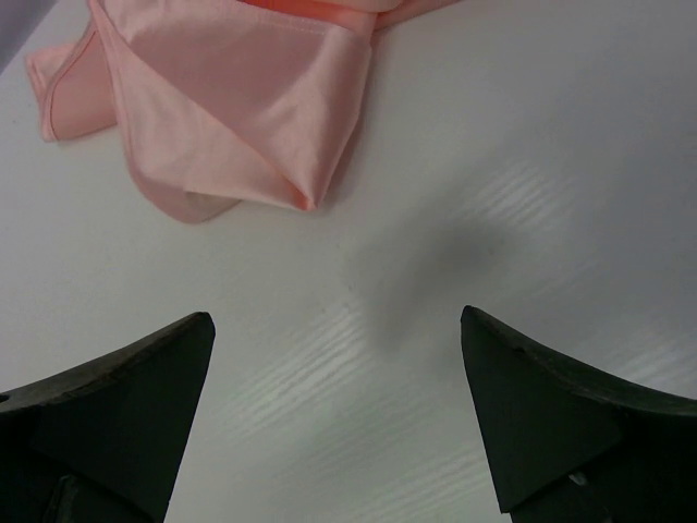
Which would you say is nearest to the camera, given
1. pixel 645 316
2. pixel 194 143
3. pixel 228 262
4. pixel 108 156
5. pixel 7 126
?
pixel 645 316

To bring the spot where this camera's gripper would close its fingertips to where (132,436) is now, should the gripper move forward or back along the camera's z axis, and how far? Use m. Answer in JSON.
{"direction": "back", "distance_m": 0.055}

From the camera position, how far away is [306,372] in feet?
0.798

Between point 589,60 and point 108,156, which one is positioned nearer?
point 589,60

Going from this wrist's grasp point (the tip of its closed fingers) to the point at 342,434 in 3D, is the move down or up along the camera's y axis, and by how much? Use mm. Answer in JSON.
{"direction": "down", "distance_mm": 75}

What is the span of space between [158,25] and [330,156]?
12.8 centimetres

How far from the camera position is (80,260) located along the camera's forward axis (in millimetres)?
292

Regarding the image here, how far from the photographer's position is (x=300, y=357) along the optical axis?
0.245 meters

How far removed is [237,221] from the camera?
25.5cm

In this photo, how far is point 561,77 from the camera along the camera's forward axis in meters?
0.202

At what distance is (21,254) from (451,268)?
11.95 inches

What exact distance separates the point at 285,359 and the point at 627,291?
177mm

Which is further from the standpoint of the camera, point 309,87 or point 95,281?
point 95,281

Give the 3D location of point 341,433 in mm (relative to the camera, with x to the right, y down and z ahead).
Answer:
(-5, 93, 238)

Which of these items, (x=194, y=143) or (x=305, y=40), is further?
(x=194, y=143)

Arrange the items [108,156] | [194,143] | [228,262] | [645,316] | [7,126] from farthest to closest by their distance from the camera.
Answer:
[7,126] > [108,156] > [228,262] > [194,143] > [645,316]

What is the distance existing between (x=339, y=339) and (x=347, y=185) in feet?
0.276

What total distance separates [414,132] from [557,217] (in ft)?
0.270

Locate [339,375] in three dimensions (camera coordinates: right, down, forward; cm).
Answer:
(-0.6, 6.1, 23.8)

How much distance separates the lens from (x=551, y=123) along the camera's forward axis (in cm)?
20.4

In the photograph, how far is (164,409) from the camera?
0.111 metres

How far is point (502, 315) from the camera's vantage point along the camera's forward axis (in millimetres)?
212

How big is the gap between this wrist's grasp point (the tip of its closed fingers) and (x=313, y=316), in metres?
0.095

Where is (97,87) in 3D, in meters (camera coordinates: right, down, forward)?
(-0.164, -0.114, 0.275)

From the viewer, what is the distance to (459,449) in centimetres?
21.9

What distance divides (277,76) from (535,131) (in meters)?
0.131

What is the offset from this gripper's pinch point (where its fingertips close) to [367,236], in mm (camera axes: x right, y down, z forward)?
(14, -34, 83)
